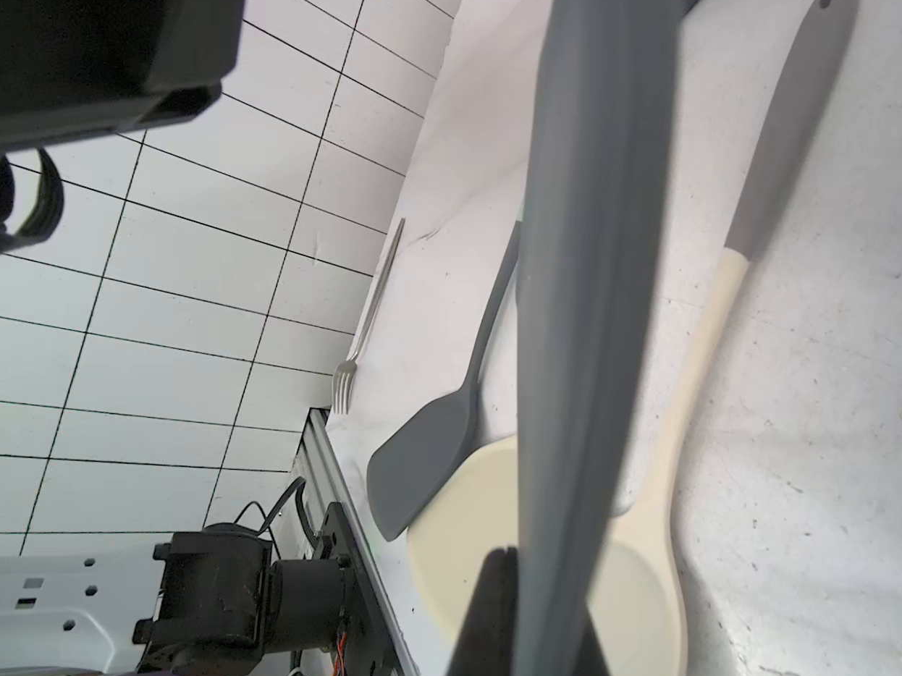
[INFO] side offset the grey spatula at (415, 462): left: 78 mm
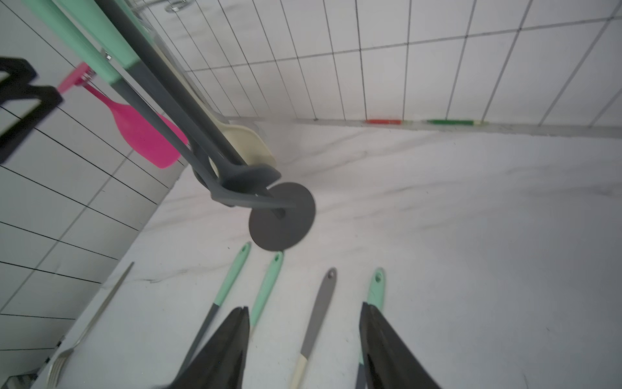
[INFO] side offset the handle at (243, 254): left: 113 mm
